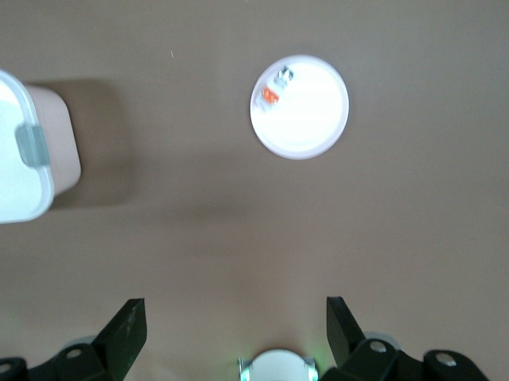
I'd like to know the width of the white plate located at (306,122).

Around 18.5 cm across.

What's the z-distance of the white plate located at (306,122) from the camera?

It's roughly 59.8 cm from the lens.

